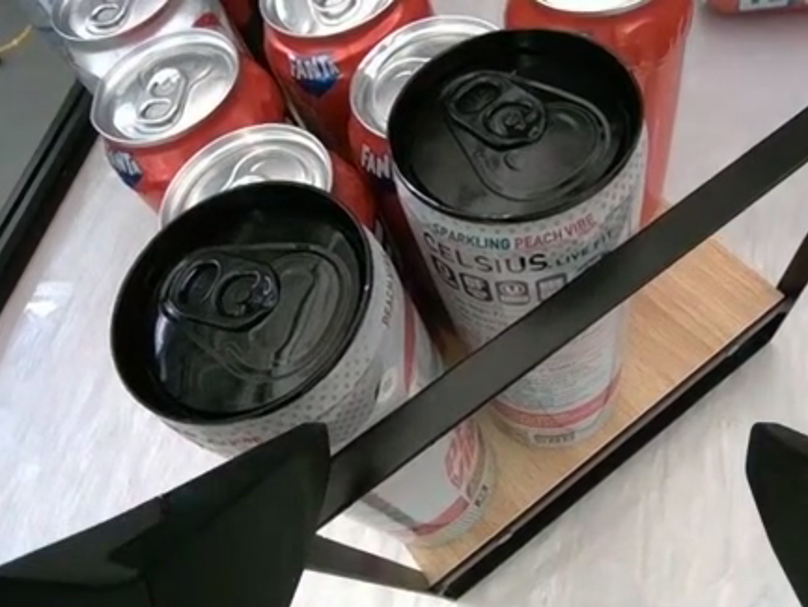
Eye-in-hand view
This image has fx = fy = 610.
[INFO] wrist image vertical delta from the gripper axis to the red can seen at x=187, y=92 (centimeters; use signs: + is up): +7
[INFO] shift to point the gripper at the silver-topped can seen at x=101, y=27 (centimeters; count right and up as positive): -15, +9
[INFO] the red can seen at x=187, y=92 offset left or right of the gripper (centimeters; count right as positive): -11
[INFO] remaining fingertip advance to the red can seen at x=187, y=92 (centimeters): 12
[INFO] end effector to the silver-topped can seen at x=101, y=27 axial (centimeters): 16
